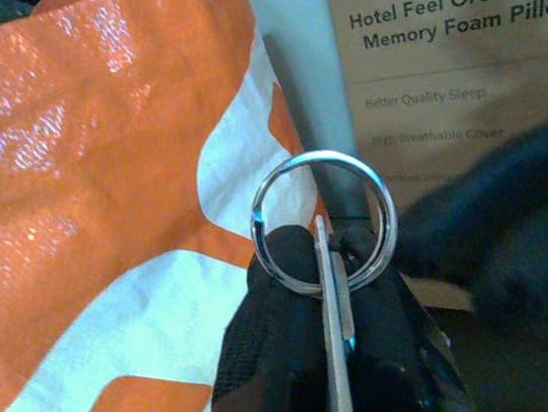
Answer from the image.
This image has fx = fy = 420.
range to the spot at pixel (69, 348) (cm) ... 19.2
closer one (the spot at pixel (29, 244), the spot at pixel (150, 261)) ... spot at pixel (29, 244)
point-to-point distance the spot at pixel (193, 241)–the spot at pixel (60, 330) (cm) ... 7.7
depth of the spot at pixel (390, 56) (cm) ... 30.3
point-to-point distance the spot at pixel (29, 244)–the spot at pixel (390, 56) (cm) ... 25.8
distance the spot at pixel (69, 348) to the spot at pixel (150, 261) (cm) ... 5.3
